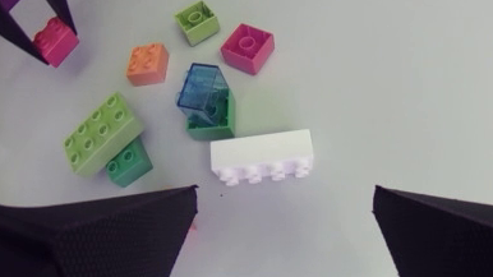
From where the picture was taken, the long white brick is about 174 mm away.
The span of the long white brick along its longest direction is 63 mm.
